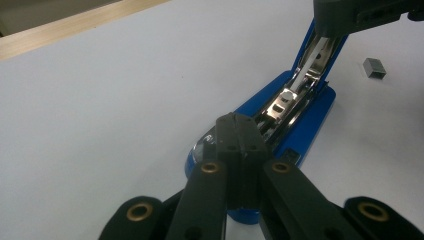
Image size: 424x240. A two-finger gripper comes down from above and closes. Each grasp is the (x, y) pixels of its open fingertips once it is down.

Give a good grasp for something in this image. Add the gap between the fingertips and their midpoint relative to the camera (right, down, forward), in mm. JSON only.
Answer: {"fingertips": [[354, 67], [391, 73]], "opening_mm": 35, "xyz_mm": [161, -50, 216]}

